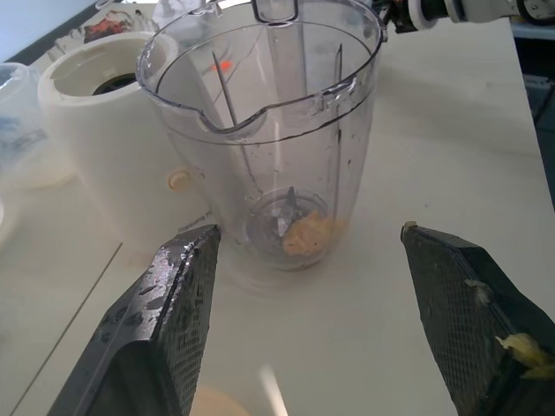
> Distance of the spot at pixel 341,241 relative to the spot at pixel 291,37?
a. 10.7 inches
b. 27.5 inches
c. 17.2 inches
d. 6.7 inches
d
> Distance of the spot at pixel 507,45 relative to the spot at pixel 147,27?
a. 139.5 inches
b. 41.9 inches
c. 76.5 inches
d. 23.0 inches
d
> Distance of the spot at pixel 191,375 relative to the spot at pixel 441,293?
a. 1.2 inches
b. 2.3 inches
b
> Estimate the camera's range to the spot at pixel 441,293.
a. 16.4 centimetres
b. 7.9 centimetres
b
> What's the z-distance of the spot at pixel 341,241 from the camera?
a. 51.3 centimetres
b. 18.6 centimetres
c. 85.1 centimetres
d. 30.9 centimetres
d
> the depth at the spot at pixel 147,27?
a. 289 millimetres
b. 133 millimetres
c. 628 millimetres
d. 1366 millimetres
c
